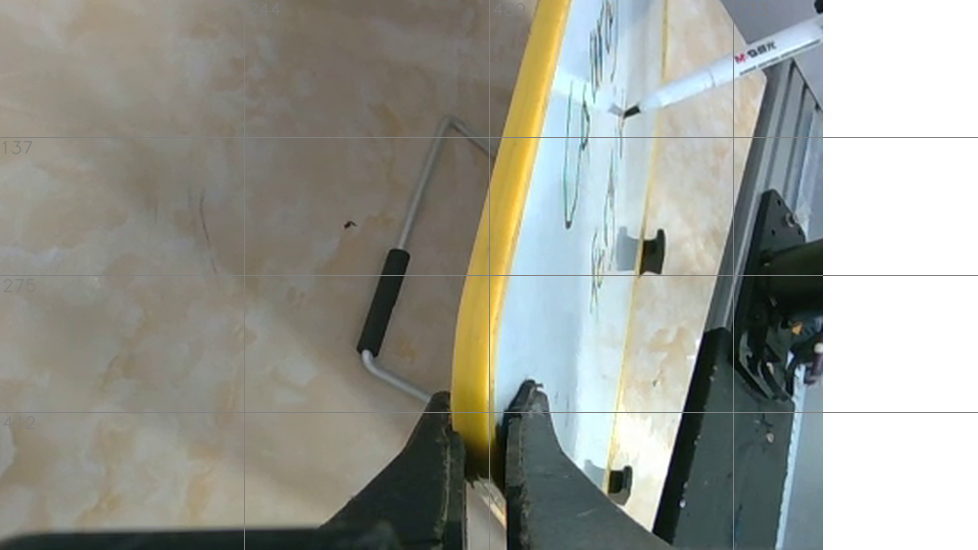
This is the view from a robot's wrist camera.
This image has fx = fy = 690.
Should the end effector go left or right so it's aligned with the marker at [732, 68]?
Right
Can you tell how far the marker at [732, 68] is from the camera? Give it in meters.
About 0.264 meters
